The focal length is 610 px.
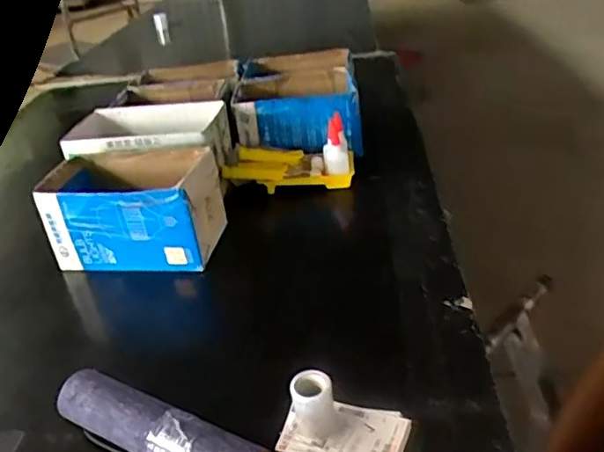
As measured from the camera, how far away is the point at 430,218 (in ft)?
3.755

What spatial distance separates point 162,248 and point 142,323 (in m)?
0.136

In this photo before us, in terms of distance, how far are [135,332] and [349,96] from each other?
2.260 feet

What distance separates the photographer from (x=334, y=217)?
131.0 centimetres

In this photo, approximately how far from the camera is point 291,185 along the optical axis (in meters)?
1.302

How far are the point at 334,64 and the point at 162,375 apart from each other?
3.087 ft

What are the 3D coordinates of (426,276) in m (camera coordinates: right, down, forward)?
(0.202, 0.082, 0.988)

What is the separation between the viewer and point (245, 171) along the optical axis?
131.0 centimetres

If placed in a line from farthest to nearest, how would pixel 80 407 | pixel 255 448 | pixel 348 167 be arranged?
pixel 348 167 > pixel 80 407 > pixel 255 448

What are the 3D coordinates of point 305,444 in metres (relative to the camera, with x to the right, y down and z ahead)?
(0.004, 0.254, 0.705)

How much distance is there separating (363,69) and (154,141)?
43.94 inches

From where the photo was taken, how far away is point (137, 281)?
1.092 meters

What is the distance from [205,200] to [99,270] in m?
0.231

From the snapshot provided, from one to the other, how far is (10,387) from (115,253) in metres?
0.296

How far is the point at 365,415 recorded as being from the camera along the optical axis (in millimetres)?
739

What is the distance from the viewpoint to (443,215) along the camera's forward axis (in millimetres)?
1143

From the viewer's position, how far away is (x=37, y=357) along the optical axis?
0.915m

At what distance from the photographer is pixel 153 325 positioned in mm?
1045

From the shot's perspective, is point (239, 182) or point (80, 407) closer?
point (80, 407)

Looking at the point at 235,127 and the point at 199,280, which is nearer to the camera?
the point at 199,280

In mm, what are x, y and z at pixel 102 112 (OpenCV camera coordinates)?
(-448, -256, 1366)

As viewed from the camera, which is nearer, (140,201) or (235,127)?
(140,201)

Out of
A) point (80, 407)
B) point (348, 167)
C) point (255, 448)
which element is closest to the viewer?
point (255, 448)
